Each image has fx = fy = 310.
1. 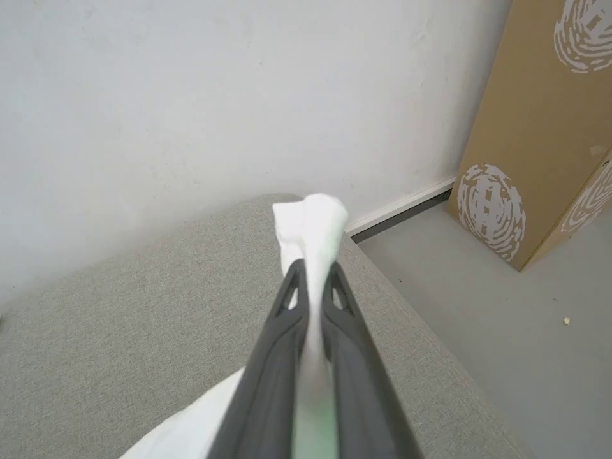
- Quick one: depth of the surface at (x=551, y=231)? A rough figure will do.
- 58 centimetres
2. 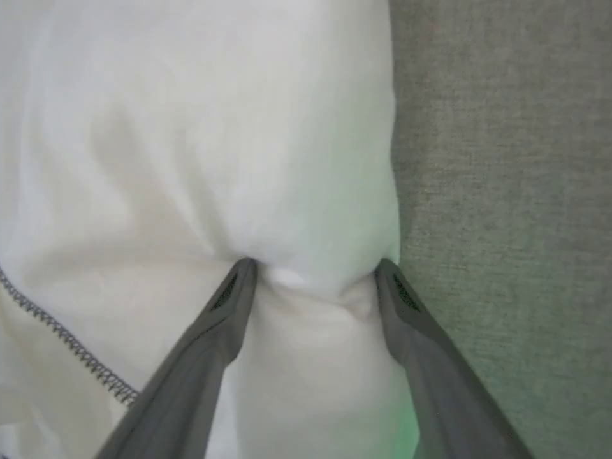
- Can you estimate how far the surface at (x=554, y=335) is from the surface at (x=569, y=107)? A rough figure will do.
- 7 centimetres
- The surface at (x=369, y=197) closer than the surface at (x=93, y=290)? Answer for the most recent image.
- yes
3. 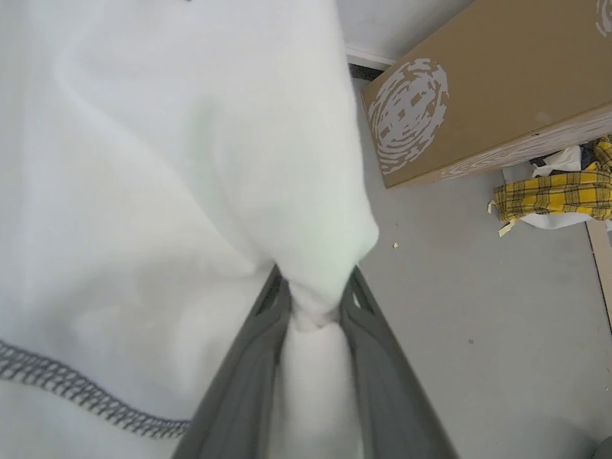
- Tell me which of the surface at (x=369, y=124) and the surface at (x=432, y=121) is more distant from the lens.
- the surface at (x=369, y=124)
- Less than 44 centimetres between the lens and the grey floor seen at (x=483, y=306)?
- no
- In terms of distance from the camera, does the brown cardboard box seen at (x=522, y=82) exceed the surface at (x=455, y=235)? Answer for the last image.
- no
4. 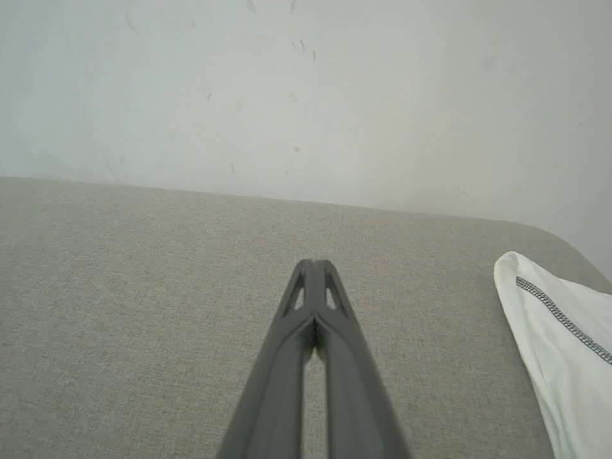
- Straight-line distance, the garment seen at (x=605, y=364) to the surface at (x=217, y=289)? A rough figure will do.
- 31 centimetres
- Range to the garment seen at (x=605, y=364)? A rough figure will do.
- 21 centimetres
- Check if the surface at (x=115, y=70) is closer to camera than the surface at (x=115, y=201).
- no
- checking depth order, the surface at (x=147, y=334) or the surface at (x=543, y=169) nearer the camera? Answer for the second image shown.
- the surface at (x=543, y=169)
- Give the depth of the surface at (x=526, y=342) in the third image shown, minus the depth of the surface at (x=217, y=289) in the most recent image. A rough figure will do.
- 58 centimetres
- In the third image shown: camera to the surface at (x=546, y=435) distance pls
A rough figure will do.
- 84 centimetres
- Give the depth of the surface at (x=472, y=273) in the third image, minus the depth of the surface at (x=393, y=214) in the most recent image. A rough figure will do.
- 35 centimetres
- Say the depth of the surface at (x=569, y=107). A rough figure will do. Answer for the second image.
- 9 centimetres
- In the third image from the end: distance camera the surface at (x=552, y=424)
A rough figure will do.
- 8 centimetres
